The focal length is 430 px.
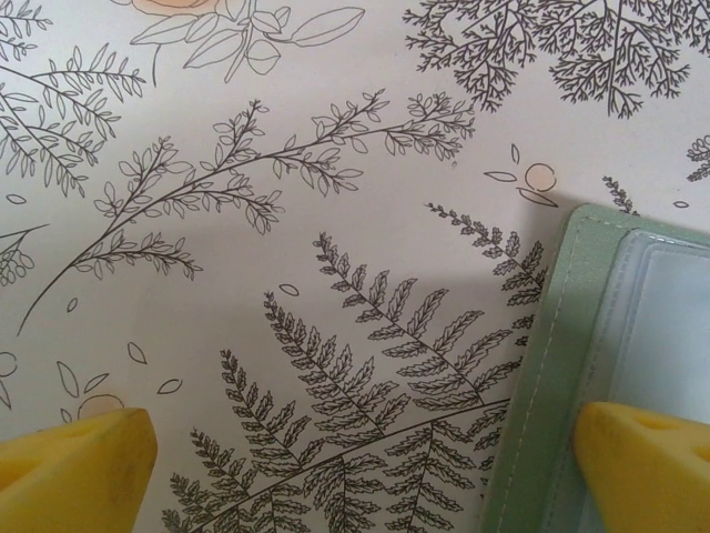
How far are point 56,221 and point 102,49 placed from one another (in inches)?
1.95

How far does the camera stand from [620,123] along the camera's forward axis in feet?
0.35

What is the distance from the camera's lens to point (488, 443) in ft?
0.33

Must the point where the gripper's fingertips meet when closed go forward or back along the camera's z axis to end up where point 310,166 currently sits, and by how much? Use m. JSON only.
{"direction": "forward", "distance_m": 0.017}

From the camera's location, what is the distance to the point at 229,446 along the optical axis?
10.6 centimetres

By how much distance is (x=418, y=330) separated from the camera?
0.10 metres

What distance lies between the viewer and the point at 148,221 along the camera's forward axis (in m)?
0.11

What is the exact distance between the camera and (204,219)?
112 mm

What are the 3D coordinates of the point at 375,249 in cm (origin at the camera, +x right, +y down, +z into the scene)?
(0.4, -0.4, 10.8)

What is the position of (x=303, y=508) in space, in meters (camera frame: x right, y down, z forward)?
(-0.013, 0.058, 0.103)

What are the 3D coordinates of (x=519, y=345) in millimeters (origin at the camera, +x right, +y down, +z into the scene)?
(38, 19, 103)

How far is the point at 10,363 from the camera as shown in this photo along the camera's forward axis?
11.3cm

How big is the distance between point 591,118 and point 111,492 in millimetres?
133

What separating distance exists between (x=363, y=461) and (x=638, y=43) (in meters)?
0.12

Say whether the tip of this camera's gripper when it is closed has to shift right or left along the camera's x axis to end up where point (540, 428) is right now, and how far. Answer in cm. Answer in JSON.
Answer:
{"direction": "right", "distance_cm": 4.0}

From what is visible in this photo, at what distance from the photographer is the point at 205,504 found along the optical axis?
0.10 meters

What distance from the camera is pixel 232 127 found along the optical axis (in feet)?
0.37

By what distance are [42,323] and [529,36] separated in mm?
147

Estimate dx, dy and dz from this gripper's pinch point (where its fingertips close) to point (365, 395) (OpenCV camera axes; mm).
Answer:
(0, -3, 11)

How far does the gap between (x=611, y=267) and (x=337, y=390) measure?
6.8 centimetres

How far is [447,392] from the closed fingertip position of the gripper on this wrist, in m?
0.02

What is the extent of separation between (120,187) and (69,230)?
1.8 cm

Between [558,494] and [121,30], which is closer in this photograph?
[558,494]
